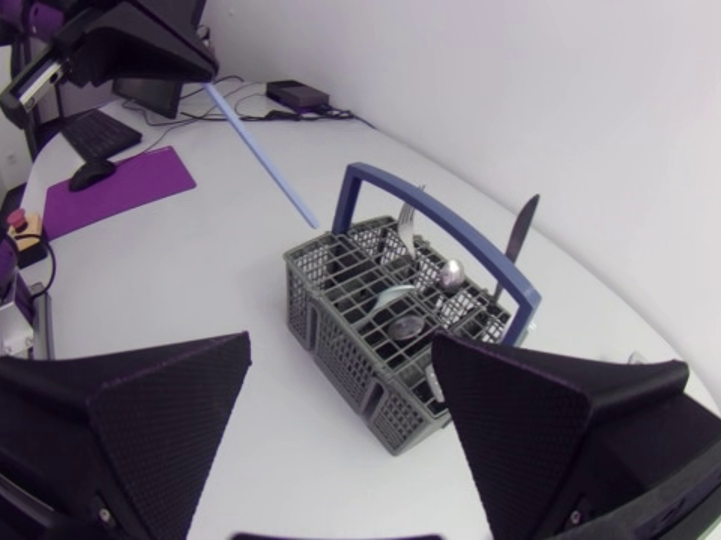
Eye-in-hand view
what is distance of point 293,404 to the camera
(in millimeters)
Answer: approximately 345mm
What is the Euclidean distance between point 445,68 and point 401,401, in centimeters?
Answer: approximately 76.4cm
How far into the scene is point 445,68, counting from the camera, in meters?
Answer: approximately 0.708m
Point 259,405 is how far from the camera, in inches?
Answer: approximately 13.2in
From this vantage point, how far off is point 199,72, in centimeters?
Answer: approximately 14.8cm
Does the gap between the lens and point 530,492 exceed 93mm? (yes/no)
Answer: no
